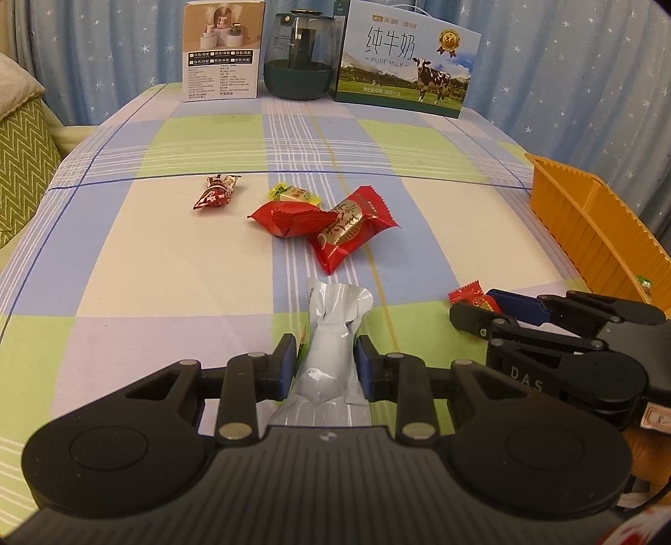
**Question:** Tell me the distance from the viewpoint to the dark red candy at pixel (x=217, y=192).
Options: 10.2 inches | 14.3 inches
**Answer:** 10.2 inches

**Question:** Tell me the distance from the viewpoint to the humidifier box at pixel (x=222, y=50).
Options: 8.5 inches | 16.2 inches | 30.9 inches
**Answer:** 16.2 inches

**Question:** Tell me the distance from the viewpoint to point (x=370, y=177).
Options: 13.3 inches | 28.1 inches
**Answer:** 13.3 inches

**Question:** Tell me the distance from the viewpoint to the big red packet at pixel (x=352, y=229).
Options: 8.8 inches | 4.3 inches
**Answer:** 8.8 inches

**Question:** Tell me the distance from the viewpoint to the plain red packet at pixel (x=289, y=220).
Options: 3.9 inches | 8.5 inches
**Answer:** 8.5 inches

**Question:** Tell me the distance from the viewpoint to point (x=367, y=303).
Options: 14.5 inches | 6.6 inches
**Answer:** 6.6 inches

